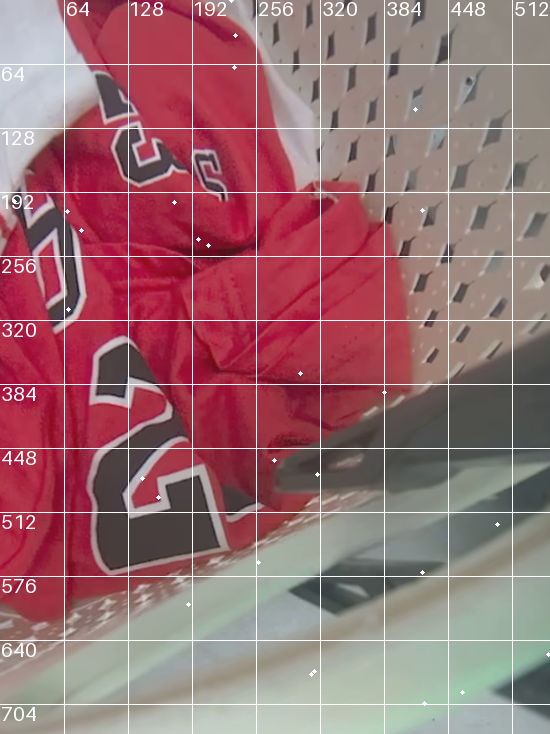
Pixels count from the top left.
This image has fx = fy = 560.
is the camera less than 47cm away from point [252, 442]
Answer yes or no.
Yes

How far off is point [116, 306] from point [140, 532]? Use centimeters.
Approximately 8.2cm

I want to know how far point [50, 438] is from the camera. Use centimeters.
Approximately 19.5cm

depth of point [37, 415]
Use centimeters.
Approximately 19.3cm

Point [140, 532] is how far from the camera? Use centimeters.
Approximately 19.9cm

